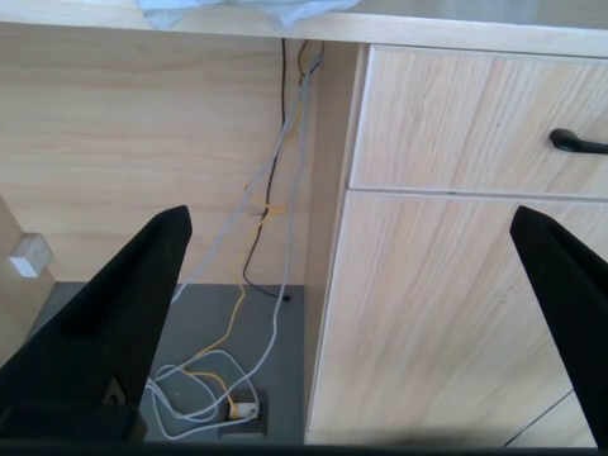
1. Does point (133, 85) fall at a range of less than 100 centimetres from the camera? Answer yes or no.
Yes
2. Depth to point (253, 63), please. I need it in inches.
Around 31 inches
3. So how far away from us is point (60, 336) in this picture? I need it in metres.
Around 0.08 metres
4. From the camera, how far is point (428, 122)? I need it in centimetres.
Around 31 centimetres
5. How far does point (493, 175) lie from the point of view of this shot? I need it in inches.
Around 14 inches
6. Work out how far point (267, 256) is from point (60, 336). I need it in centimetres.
Around 107 centimetres
